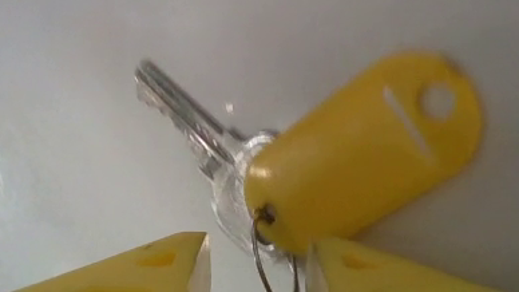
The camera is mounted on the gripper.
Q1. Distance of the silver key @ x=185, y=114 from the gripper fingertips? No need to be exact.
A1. 4 cm.

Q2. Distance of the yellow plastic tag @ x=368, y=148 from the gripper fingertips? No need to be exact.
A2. 3 cm.

